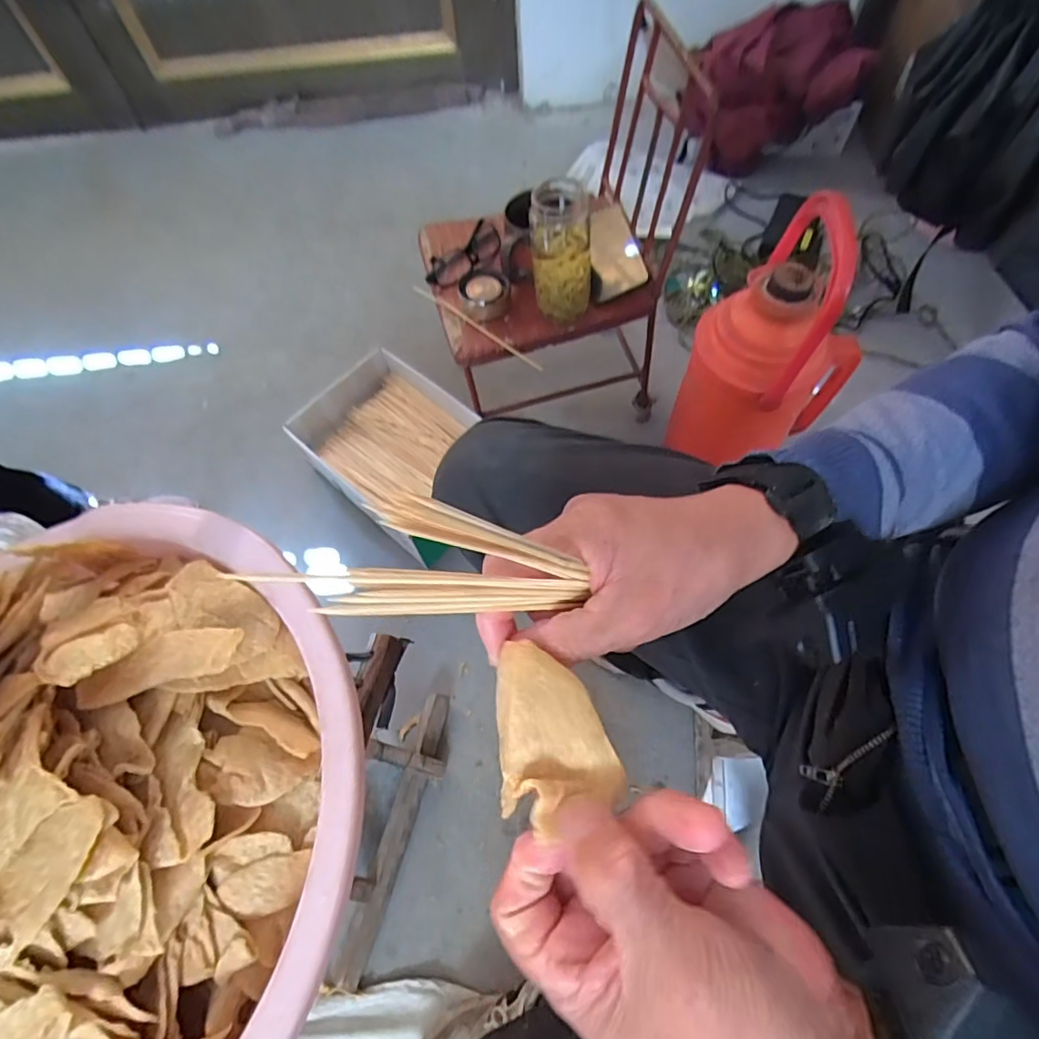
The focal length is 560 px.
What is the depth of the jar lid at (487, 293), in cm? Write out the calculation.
Endpoints: (484, 270), (484, 323)
Real span: about 6.8 cm
Apparent span = 323 - 270 = 53 px
Distance from the camera = focal length * real span / apparent span = 560 * 6.8 / 53 = 71.8 cm
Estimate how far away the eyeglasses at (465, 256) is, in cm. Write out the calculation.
Endpoints: (428, 284), (498, 231)
Real span: about 12.0 cm
Apparent span = sqrt((498 - 428)^2 + (284 - 231)^2) = 88 px
Distance from the camera = focal length * real span / apparent span = 560 * 12.0 / 88 = 76.4 cm
